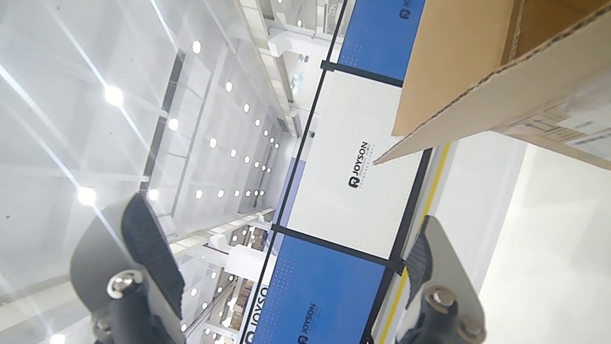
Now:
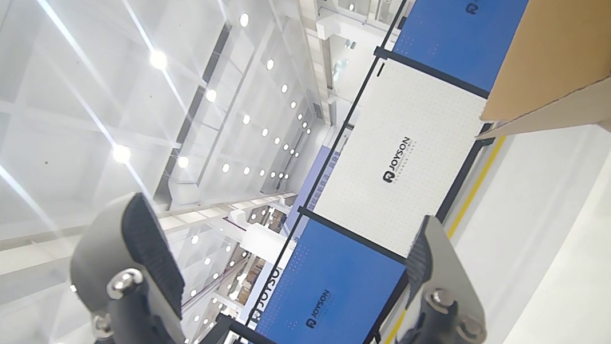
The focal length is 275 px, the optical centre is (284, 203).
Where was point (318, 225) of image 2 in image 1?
[293, 239]
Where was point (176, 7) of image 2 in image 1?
[126, 43]
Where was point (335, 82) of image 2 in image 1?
[295, 95]
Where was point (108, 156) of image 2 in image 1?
[74, 200]
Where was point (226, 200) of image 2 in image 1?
[204, 226]
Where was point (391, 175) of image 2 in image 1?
[355, 180]
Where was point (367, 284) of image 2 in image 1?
[351, 290]
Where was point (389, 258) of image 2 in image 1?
[372, 262]
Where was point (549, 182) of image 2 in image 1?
[501, 166]
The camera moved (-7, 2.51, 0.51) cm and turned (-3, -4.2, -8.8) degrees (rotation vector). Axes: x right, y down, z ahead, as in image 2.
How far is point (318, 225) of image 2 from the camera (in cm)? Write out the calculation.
Same point in image 1: (293, 239)
Lens distortion: small
With the camera's turn undone = (293, 239) rotated by (3, 4.2, 8.8) degrees = (309, 227)
Shift in x = 309 - 318 = -9 px, too small to triangulate
Depth by eye ≈ 238.8 cm
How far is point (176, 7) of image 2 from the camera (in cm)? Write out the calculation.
Same point in image 1: (126, 43)
Lens distortion: too large to triangulate
Depth by eye ≈ 662.4 cm
